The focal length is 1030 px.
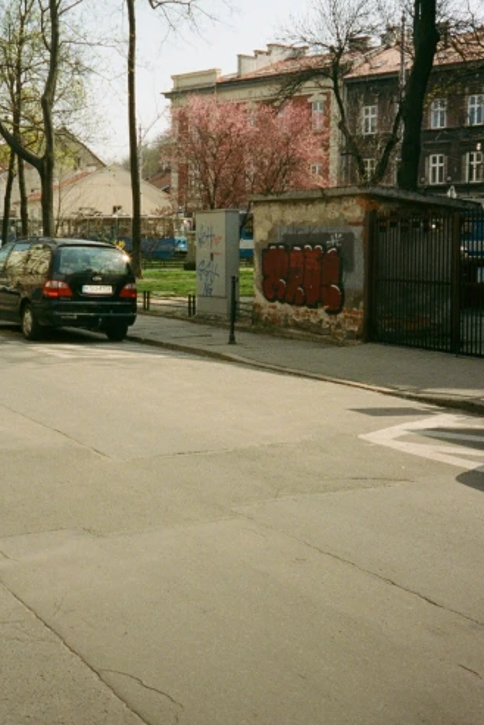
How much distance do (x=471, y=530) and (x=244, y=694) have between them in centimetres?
277

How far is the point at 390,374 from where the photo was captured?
44.7 ft

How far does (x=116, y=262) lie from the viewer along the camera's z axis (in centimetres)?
1726

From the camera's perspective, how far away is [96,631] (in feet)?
14.5

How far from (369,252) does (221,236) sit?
477cm

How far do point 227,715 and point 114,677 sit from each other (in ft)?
1.69

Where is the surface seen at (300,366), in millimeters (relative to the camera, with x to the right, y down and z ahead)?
(823, 55, 14509)

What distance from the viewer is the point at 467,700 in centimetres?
392

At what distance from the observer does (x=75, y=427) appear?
9.29 metres

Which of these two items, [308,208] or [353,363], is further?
[308,208]

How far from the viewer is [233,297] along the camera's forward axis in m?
17.7

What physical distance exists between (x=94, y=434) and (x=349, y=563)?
12.9 ft

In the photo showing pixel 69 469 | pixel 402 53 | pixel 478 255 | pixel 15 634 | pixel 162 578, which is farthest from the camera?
pixel 402 53

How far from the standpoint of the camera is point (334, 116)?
64.3 metres

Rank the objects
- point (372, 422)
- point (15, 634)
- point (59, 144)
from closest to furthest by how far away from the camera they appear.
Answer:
point (15, 634) < point (372, 422) < point (59, 144)

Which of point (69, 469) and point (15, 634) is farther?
point (69, 469)

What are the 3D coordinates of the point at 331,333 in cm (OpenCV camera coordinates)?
(150, -50, 1730)

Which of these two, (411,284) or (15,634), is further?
(411,284)

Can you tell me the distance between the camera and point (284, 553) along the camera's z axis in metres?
5.65

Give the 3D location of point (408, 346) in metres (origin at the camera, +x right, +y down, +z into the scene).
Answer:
(2.60, -0.26, 16.24)

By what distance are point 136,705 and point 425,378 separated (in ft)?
32.3

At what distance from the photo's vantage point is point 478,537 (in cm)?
612

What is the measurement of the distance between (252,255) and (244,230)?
54 centimetres
